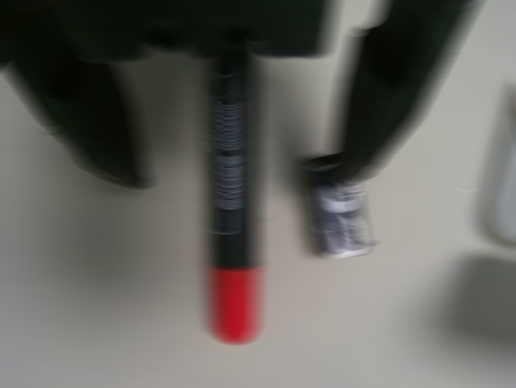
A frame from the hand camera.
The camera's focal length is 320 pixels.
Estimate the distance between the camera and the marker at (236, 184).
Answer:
approximately 120 millimetres
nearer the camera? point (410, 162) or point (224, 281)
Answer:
point (224, 281)
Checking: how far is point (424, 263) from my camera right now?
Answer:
approximately 148 millimetres
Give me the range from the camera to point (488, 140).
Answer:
approximately 149 millimetres
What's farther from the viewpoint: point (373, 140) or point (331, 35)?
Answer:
point (331, 35)
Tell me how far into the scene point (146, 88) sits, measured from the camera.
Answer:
approximately 132 millimetres
